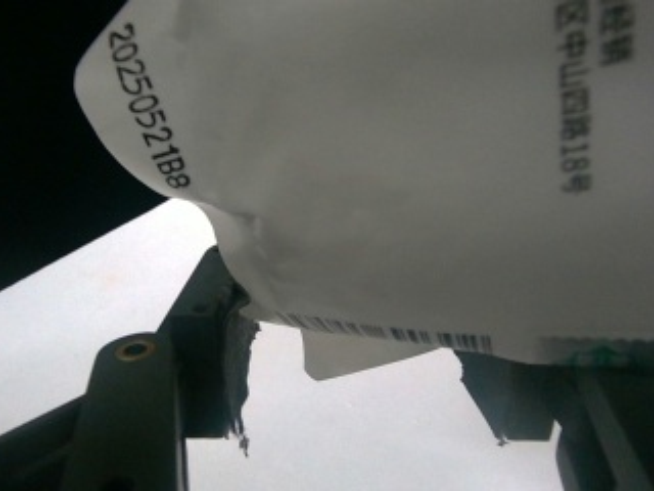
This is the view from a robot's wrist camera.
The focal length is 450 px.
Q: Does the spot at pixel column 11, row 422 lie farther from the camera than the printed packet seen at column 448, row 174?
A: yes
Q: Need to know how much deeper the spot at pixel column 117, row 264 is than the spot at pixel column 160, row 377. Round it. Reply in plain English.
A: Around 31 centimetres deeper.
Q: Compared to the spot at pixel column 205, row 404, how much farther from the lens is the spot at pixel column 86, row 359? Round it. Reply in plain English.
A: The spot at pixel column 86, row 359 is 18 centimetres farther back.
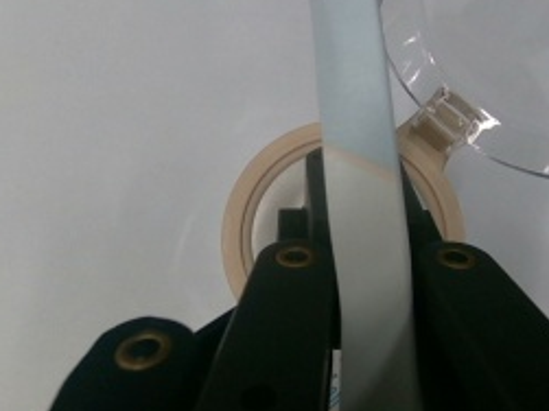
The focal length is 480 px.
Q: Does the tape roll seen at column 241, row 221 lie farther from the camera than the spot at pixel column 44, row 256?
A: no
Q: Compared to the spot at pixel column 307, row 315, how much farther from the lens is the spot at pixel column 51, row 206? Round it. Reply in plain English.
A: The spot at pixel column 51, row 206 is 19 centimetres farther back.
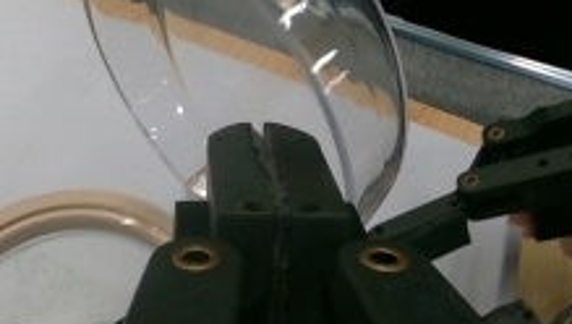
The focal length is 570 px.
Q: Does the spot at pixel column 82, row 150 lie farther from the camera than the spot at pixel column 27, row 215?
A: yes
